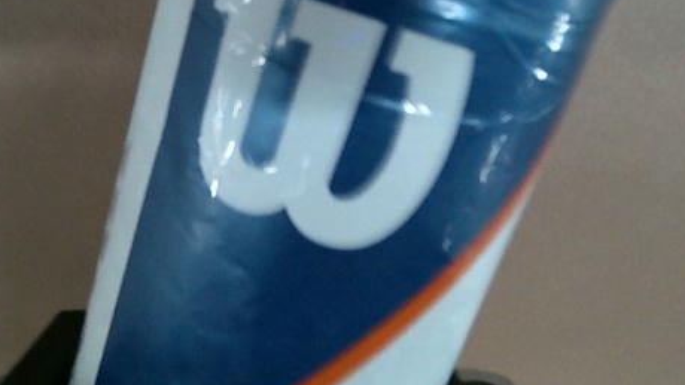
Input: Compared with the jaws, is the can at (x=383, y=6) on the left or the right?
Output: right
